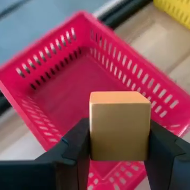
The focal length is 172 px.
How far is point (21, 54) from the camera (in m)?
0.164
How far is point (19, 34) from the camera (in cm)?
99.1
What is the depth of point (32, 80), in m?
0.191
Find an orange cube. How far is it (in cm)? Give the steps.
Location: (119, 125)
Opposite edges: (89, 126), (149, 126)
Size in pixels = 149 - 89 = 60 px
Physical size ≈ 2.9 cm
Distance from the camera = focal length * physical size / size in pixels = 172 * 2.9 / 60 = 8.3 cm
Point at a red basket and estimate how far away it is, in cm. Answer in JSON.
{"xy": [51, 63], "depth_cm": 19.4}
